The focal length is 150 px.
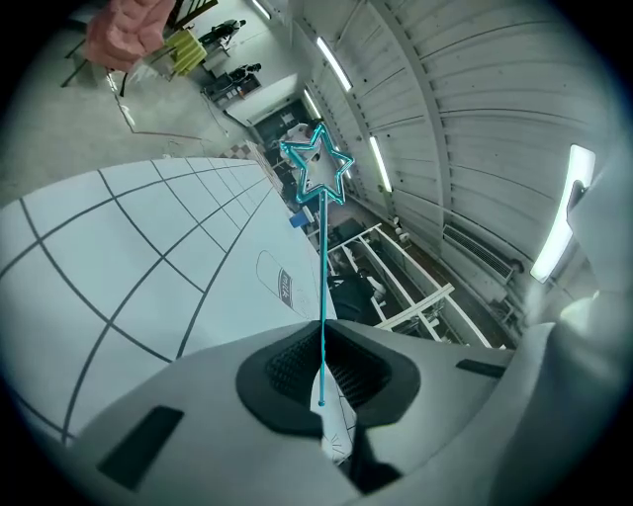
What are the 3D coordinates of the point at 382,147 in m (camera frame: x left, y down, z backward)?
(-1.485, -2.397, -2.949)

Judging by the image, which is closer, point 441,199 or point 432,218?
point 441,199

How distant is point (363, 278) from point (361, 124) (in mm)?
3487

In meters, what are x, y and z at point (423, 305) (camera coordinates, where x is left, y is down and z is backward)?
(-1.332, 0.707, -1.611)

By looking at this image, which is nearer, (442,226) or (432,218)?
(442,226)

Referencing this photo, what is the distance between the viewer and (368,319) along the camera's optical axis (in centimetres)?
232.9

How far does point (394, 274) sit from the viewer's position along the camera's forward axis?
9.419 feet

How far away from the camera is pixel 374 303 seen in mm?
2021

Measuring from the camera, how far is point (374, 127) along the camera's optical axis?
2.705 m

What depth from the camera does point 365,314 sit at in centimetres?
228.6

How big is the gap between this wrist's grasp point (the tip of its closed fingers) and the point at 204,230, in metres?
0.181

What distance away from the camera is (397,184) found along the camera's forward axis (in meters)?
3.292

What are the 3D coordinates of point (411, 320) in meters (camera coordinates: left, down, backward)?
(-1.378, 1.044, -1.889)

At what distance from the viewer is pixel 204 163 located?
0.701 ft

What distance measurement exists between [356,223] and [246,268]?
4137mm

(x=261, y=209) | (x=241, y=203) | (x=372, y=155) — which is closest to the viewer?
(x=241, y=203)

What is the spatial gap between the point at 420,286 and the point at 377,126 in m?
3.361

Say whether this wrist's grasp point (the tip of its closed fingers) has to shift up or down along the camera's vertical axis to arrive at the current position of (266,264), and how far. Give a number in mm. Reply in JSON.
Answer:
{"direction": "up", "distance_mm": 26}

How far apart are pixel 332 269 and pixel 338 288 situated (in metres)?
0.921

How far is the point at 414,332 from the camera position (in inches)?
75.91

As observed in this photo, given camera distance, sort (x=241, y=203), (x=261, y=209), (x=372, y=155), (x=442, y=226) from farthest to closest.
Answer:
(x=372, y=155) > (x=442, y=226) > (x=261, y=209) > (x=241, y=203)

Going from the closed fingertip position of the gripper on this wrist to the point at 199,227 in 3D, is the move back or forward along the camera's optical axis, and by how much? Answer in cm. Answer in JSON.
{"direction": "forward", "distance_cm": 4.7}

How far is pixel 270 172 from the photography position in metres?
1.551

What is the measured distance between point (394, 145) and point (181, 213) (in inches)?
142.45

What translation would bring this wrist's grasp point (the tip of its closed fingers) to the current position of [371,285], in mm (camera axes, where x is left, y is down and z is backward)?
(-816, 492, -2127)

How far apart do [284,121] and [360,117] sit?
10.334 feet
